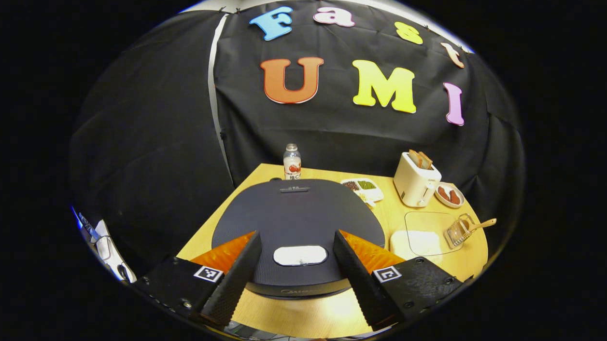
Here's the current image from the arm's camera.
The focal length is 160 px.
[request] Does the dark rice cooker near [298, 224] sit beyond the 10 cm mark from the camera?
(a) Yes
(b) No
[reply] (a)
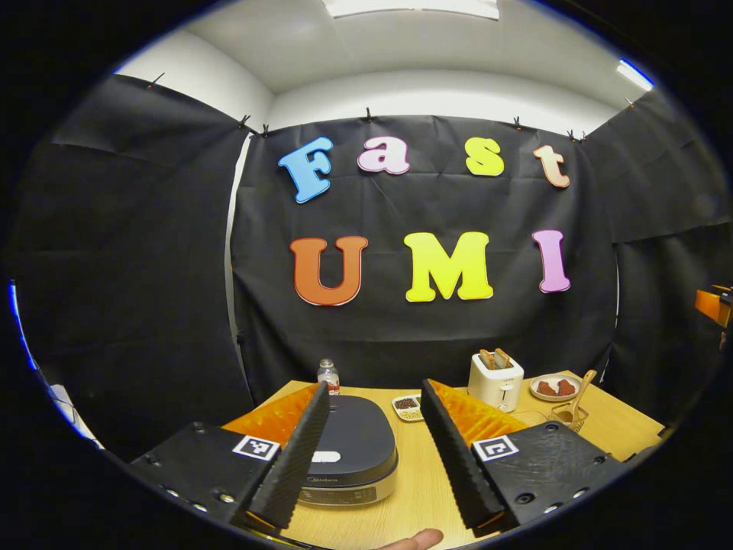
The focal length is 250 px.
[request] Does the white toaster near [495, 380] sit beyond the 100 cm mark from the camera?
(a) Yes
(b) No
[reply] (b)
